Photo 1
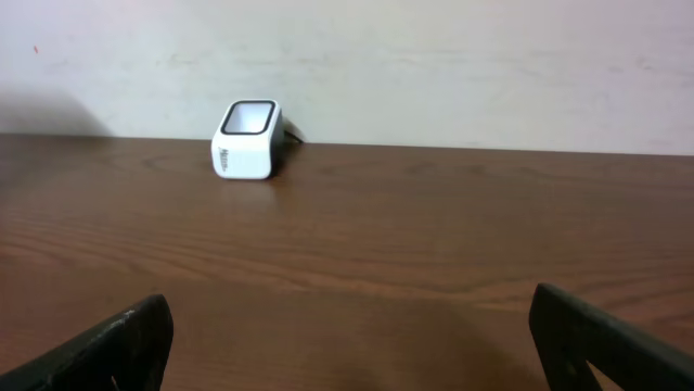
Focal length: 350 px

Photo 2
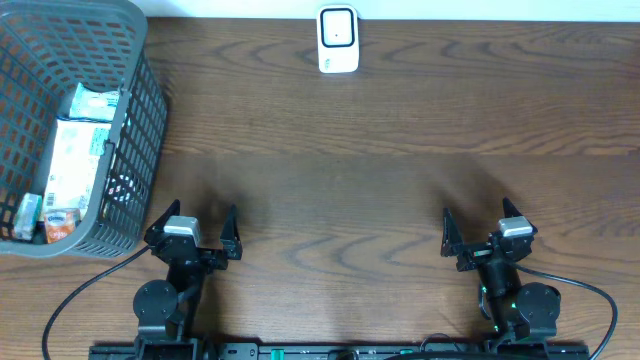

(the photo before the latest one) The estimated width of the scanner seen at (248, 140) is ten centimetres.
